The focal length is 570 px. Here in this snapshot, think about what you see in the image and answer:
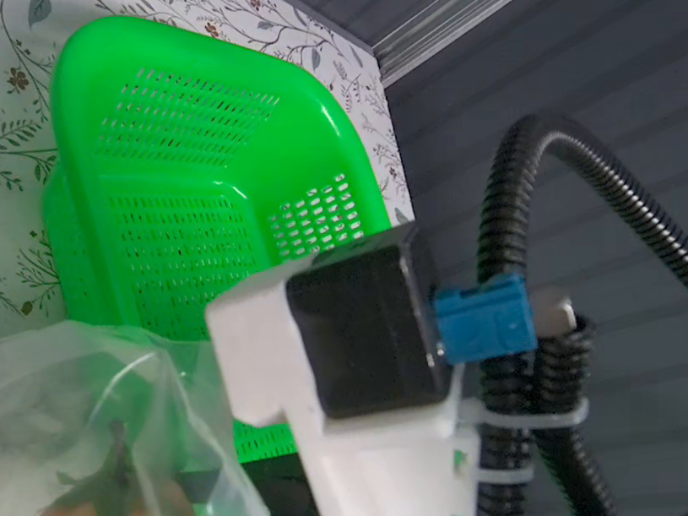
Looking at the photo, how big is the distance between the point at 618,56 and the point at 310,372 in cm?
70.2

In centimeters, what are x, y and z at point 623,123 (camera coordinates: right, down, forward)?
(27.1, -12.0, 71.1)

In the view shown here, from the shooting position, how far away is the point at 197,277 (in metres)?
0.408

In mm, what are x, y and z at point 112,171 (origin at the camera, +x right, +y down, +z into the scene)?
(-155, -55, 367)

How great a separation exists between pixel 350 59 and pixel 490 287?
2.177 feet

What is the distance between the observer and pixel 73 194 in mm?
238

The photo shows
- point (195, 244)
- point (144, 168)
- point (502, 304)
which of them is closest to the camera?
point (502, 304)

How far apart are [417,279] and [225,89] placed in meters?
0.299

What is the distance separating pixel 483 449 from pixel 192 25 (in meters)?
0.475

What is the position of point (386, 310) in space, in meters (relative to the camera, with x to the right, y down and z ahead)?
(0.006, 0.009, 0.107)

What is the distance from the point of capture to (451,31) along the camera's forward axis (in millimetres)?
821

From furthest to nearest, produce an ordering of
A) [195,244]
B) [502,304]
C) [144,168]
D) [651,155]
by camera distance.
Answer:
[651,155]
[195,244]
[144,168]
[502,304]

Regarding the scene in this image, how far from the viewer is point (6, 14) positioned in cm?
34.9

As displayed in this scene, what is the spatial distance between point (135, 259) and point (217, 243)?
84 mm

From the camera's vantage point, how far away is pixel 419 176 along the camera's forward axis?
83.1cm

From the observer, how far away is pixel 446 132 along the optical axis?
82.2 centimetres

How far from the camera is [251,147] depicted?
1.476ft

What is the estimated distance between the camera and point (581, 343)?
12.1 cm

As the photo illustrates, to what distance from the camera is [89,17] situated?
41.0 centimetres

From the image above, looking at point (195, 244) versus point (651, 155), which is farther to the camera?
point (651, 155)

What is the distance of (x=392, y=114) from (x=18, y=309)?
0.659 meters

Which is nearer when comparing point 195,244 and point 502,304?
point 502,304
